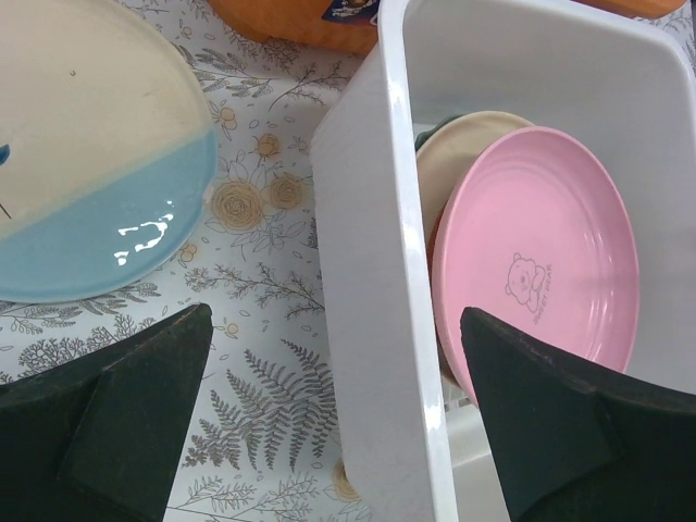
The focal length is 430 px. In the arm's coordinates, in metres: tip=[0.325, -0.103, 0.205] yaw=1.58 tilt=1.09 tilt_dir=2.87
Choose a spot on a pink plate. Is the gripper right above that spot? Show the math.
Pink plate: pixel (535, 245)
Where the gripper would land: (220, 320)
Gap right in the image ≈ 0.185 m
Gap up in the image ≈ 0.052 m
Image right, in the arm's axes = (cos(yaw), sin(yaw)) = (cos(1.58), sin(1.58)) = (-0.009, 1.000)
Image up, in the arm's axes = (-sin(yaw), cos(yaw)) = (-1.000, -0.009)
Move = gap right · image right + gap up · image up = 0.185 · (-0.009, 1.000) + 0.052 · (-1.000, -0.009) = (-0.054, 0.185) m
Goal = tip + move = (0.325, -0.103) + (-0.054, 0.185) = (0.271, 0.082) m
Distance to move = √((-0.054)² + 0.185²) = 0.193 m
Lined up (within 0.02 m)? 0.193 ≥ 0.02, so no
